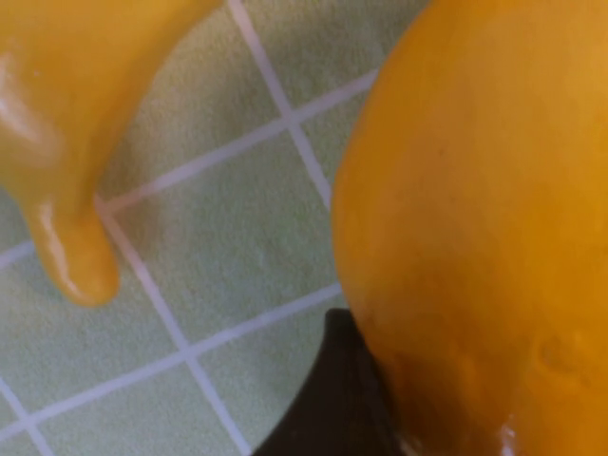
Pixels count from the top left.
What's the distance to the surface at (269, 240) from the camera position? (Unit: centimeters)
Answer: 13.3 cm
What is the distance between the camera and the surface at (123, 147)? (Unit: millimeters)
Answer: 130 mm
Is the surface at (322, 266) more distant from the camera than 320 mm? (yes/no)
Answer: no
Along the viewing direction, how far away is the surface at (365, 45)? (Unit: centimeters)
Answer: 12.1 cm
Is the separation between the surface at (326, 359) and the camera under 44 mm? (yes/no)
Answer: no
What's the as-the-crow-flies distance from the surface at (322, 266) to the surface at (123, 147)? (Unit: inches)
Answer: 2.1 in
